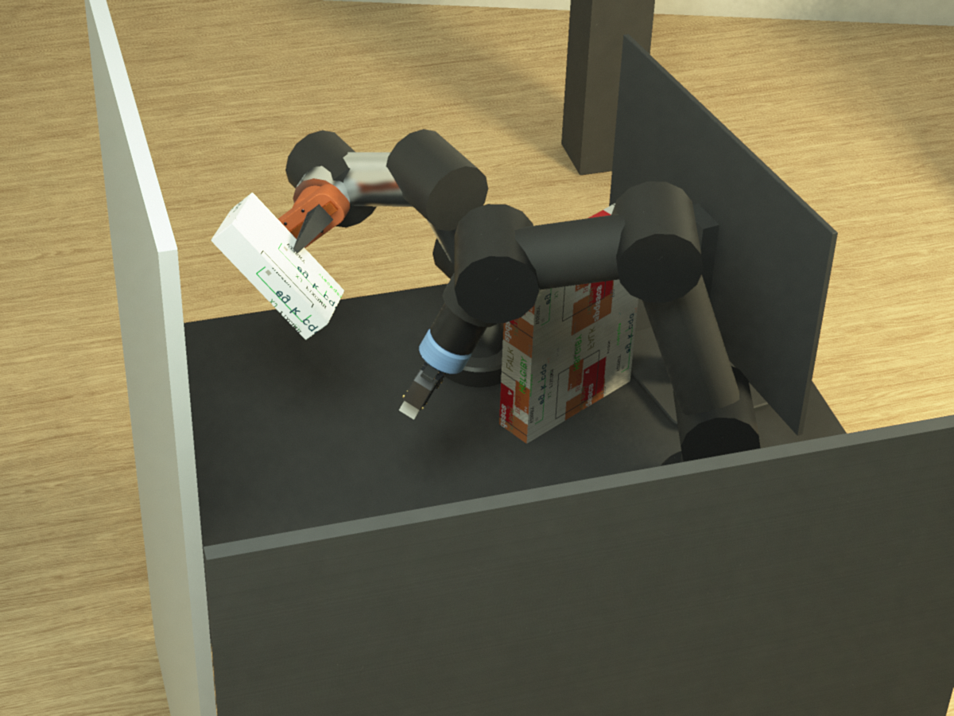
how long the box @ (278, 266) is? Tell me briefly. At full length, the box @ (278, 266) measures close to 0.18 m.
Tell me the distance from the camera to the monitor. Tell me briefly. From the lens, the monitor is about 2.57 m away.
